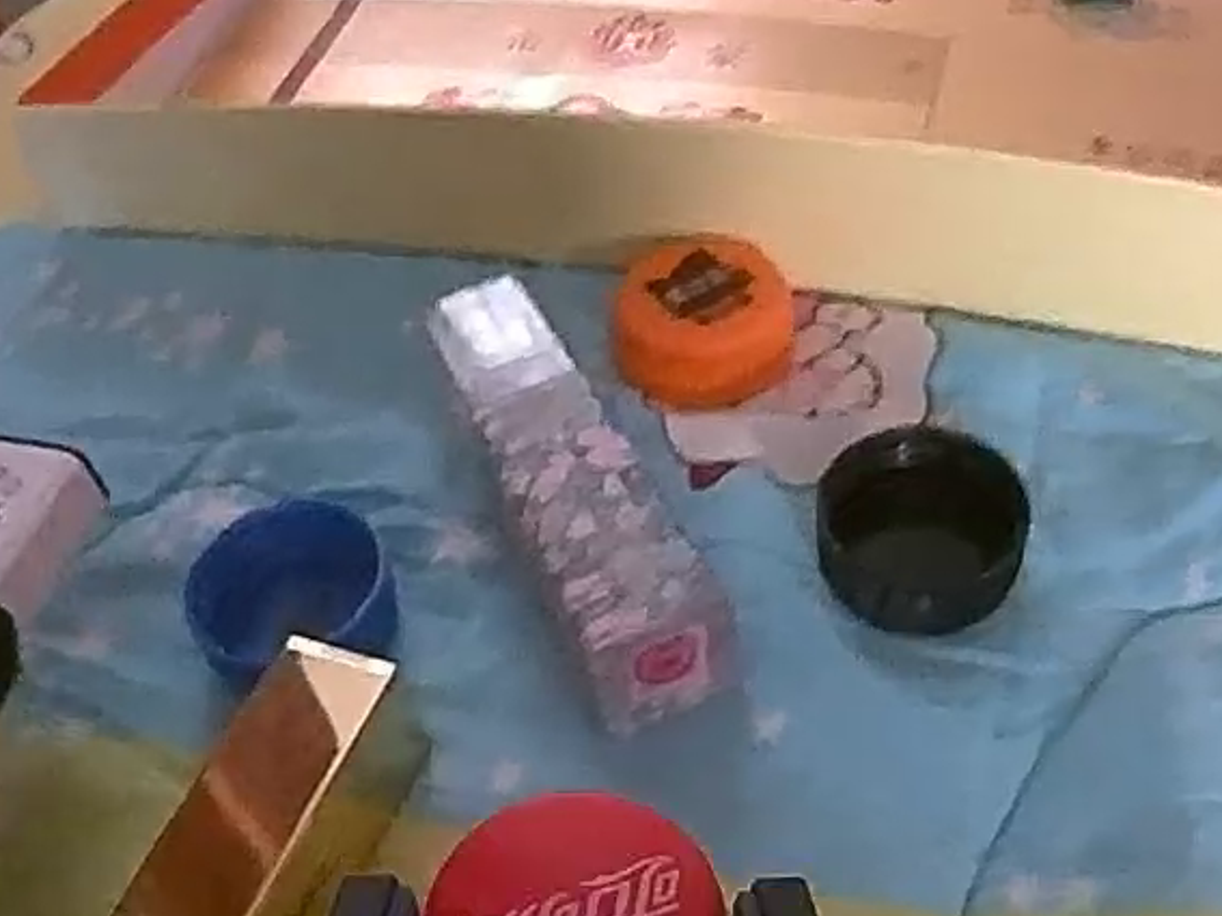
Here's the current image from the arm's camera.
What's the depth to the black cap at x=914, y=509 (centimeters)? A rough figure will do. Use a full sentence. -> The black cap at x=914, y=509 sits 18 cm from the camera.
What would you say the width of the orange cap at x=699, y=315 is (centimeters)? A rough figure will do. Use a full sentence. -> Width-wise, the orange cap at x=699, y=315 comes in at 3 cm.
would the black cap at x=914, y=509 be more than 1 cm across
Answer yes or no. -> Yes
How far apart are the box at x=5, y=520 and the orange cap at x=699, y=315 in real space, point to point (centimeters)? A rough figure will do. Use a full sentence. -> In the real scene, the box at x=5, y=520 and the orange cap at x=699, y=315 are separated by 11 cm, point to point.
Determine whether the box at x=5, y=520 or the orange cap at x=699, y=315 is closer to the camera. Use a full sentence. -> Comparing how far the box at x=5, y=520 and the orange cap at x=699, y=315 are from the camera, the nearer is the box.
